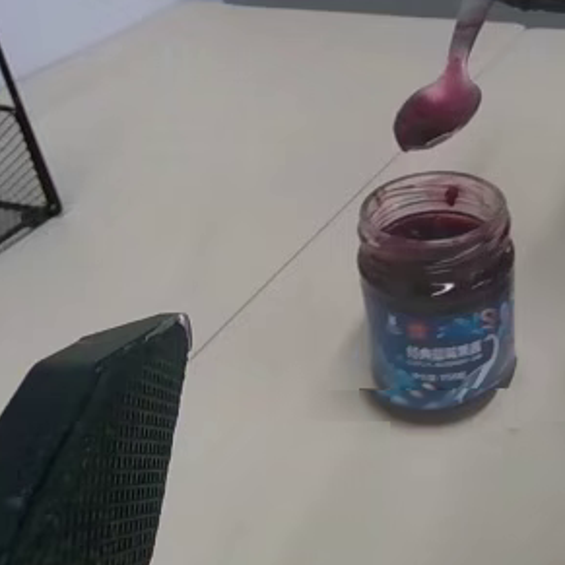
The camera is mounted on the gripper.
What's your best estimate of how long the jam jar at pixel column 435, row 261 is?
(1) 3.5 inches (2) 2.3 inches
1
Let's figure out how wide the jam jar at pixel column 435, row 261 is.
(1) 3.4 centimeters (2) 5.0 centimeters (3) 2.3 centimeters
2
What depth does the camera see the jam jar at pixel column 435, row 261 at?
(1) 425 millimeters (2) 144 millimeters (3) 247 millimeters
3
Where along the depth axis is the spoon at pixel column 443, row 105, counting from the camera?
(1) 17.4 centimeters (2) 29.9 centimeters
2
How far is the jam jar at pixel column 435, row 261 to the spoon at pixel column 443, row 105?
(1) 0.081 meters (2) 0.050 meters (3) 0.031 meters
1
